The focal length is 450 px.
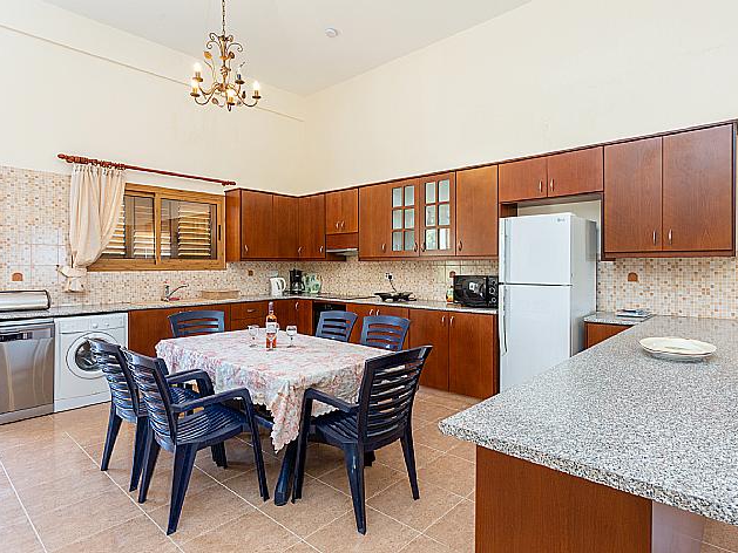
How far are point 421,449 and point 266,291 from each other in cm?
386

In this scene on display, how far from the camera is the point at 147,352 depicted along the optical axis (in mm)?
4596

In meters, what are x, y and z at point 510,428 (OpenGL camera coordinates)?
(0.36, -0.39, -1.15)

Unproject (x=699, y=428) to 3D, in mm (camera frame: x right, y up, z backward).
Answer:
(846, -389, -1135)

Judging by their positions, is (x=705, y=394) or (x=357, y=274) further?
(x=357, y=274)

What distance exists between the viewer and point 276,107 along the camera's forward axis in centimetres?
645

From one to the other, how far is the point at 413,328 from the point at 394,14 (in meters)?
3.20

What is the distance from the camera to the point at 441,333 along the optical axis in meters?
4.46

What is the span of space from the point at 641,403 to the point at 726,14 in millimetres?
3579

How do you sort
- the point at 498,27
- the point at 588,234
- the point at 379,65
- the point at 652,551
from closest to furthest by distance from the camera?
the point at 652,551 → the point at 588,234 → the point at 498,27 → the point at 379,65

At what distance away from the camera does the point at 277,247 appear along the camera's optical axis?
6.09 meters

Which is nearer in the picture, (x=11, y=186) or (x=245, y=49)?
(x=11, y=186)

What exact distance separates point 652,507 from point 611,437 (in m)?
0.16

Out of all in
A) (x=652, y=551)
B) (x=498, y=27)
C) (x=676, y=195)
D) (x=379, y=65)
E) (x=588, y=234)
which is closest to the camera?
(x=652, y=551)

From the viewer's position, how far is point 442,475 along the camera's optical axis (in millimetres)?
2784

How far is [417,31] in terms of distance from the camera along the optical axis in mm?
4904

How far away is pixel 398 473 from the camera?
2806mm

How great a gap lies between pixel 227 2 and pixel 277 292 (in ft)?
11.1

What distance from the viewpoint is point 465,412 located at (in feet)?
4.25

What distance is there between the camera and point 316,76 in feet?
20.0

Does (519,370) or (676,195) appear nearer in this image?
(676,195)

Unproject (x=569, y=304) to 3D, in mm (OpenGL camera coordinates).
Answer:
(1593, -219, -3553)

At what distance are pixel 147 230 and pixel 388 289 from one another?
292 cm
